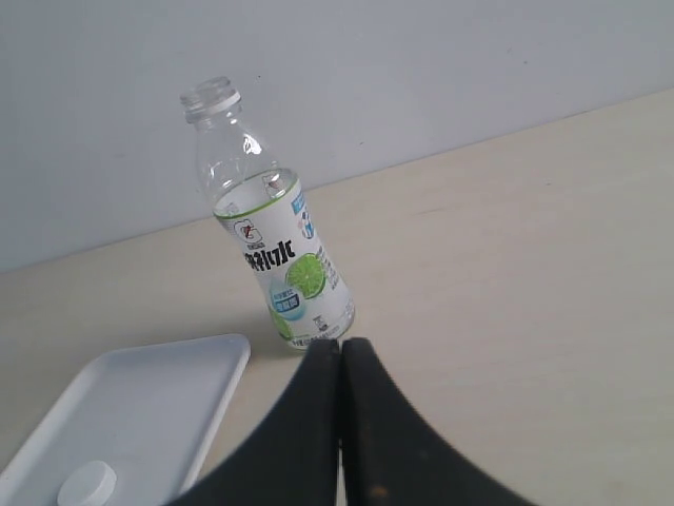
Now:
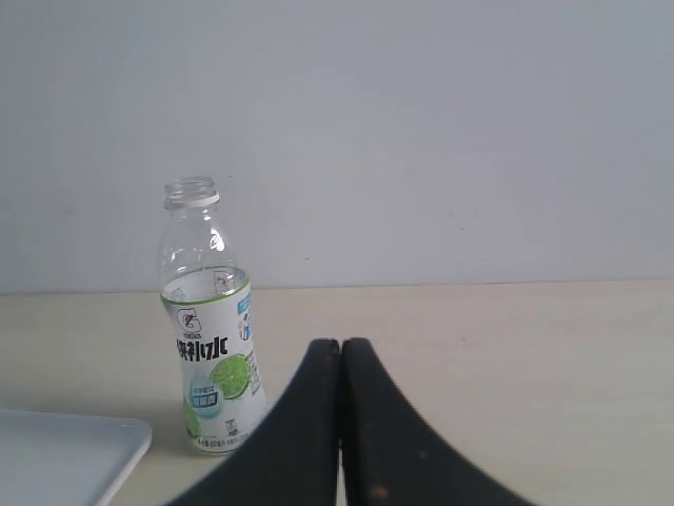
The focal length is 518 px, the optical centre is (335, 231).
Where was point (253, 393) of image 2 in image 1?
[333, 287]
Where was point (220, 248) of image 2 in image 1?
[257, 151]
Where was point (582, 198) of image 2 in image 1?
out of view
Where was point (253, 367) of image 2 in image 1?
[326, 262]
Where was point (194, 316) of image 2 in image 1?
[251, 227]
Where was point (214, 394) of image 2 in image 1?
[294, 297]
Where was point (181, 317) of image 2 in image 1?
[239, 230]
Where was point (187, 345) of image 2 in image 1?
[254, 256]
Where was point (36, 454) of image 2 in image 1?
[151, 384]
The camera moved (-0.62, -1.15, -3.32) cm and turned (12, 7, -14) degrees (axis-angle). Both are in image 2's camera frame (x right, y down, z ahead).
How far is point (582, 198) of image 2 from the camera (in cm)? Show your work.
Same point in image 1: out of view, so can't triangulate
Depth ≈ 65.5 cm
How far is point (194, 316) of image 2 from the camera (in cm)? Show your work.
Same point in image 1: (251, 227)
Lens distortion: small
Without the rotation = (251, 227) rotated by (-12, -7, 14) degrees = (173, 308)
Disparity in x = 173 − 194 = -21 px
Pixels from centre = 173 − 335 = -162 px
Depth = (focal length × move right − pixels from centre × move ahead) ÷ disparity = (518 × (-0.62) − (-162) × (-3.32)) ÷ (-21) = (-321.16 − 537.84) ÷ (-21) = -859 ÷ (-21) = 40.9 cm
